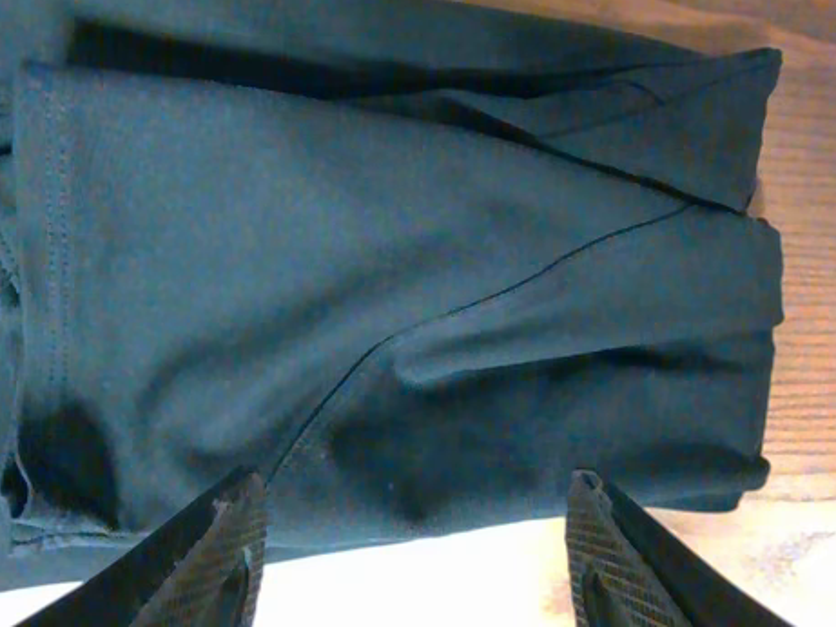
What direction, left or right, puts the gripper in line with the black cloth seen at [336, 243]? Answer: left
how far ahead of the gripper tips is the black cloth along its axis
Report lengths in cm. Answer: 9.7
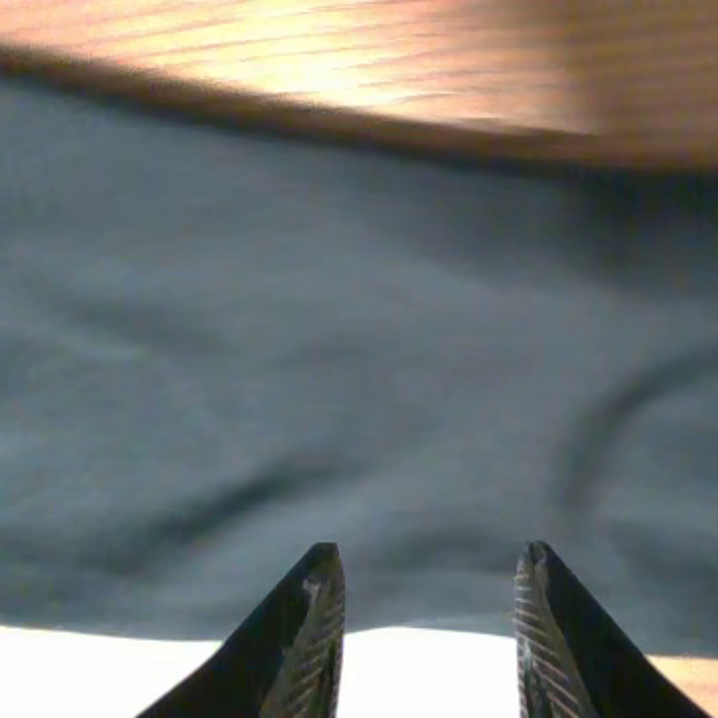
What direction, left or right, puts the gripper in line with the black cloth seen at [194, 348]? Answer: left
how far ahead of the gripper tips is the black cloth along its axis
Report lengths in cm. Answer: 8.0
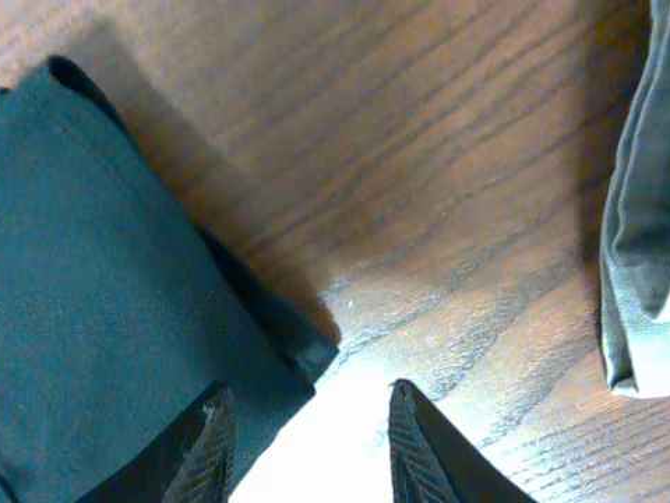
What direction, left or right, puts the gripper in line with the black cloth seen at [63, 319]? Answer: left
how far ahead of the gripper tips is the black cloth seen at [63, 319] along its axis
Report lengths in cm. Answer: 4.9
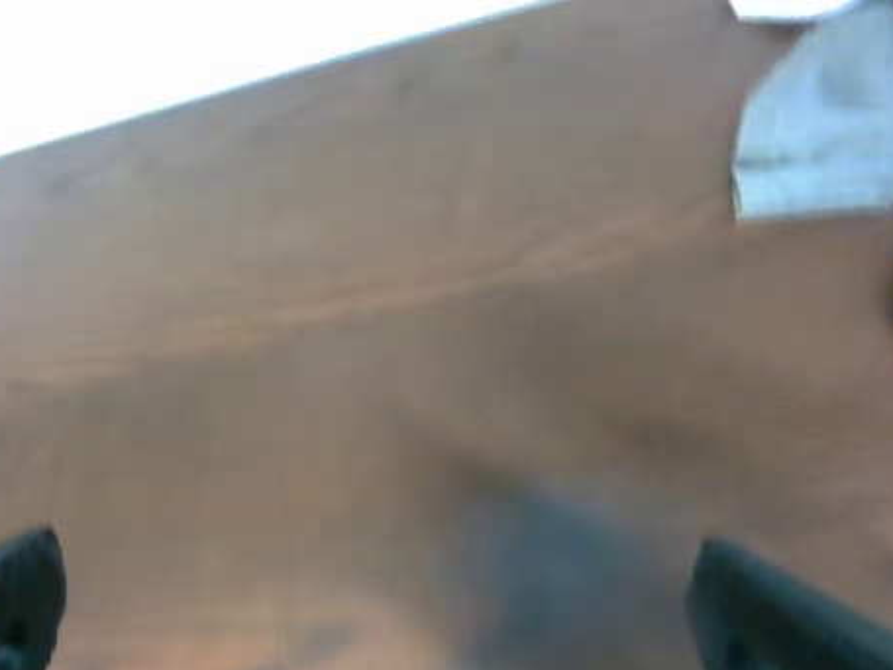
What direction, left or right, puts the gripper in line with the white garment seen at [874, 124]? Answer: right
how far ahead of the gripper tips is the white garment seen at [874, 124] along its axis
Report lengths in cm. Answer: 28.7
